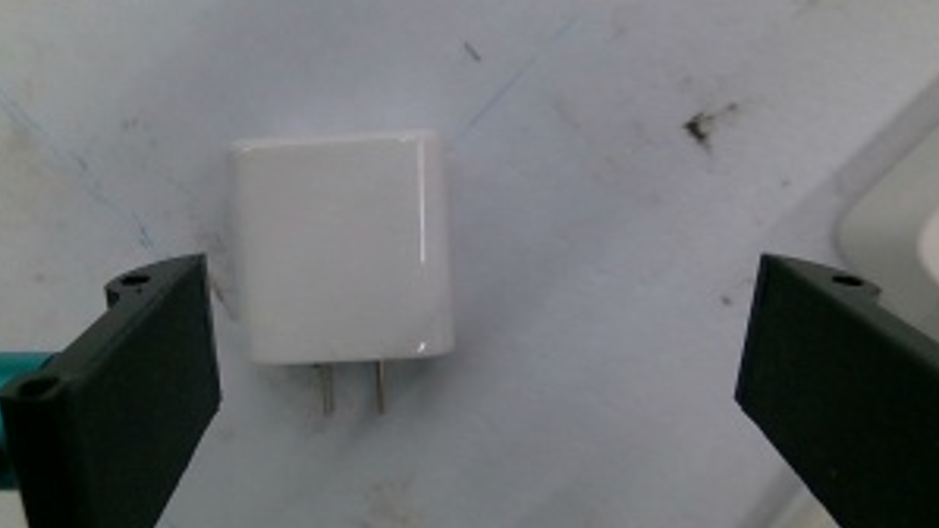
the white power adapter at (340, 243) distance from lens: 146 mm
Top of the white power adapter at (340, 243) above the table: 25 mm
